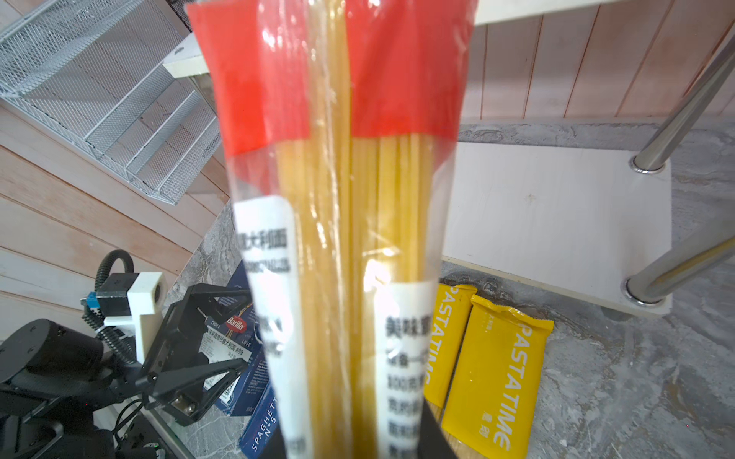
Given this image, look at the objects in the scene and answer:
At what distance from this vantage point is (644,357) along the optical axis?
0.953 ft

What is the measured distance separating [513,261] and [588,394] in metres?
0.155

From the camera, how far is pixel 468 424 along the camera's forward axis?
0.972 ft

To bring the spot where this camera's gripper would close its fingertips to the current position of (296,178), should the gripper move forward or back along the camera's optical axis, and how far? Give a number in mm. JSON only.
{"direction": "back", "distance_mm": 36}

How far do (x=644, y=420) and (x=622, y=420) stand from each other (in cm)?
1.8

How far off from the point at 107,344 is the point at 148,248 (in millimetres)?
458

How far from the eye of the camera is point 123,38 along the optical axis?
0.536 meters

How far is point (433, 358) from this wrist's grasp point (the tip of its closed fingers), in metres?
0.288

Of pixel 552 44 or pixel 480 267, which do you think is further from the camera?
pixel 552 44

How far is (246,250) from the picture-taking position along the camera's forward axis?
0.208 feet

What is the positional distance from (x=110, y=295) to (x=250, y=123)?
11.39 inches

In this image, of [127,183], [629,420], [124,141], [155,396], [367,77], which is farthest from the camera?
[127,183]

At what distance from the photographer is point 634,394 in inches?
11.00

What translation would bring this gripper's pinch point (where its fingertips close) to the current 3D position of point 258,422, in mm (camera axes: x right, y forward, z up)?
(-136, 274, -212)

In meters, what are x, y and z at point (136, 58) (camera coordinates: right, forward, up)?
(-0.472, 0.559, 0.343)

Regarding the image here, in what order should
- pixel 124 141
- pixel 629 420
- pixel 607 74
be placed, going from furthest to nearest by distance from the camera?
pixel 124 141
pixel 607 74
pixel 629 420

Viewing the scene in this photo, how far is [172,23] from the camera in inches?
23.63

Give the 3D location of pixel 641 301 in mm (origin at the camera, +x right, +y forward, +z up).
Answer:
(294, 261, -71)

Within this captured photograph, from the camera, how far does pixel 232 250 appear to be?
0.627m

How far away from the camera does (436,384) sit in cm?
32.8

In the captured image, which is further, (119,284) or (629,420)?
(629,420)

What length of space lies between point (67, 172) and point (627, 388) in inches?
36.77

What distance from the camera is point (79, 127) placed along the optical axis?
0.506m

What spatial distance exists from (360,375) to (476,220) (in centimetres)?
35.1

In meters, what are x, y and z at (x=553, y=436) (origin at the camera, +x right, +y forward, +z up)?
(0.224, 0.285, -0.218)

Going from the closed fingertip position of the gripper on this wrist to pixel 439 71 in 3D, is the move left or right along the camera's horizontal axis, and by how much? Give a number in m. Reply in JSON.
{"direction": "right", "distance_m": 0.018}

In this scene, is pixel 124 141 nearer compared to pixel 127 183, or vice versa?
pixel 124 141
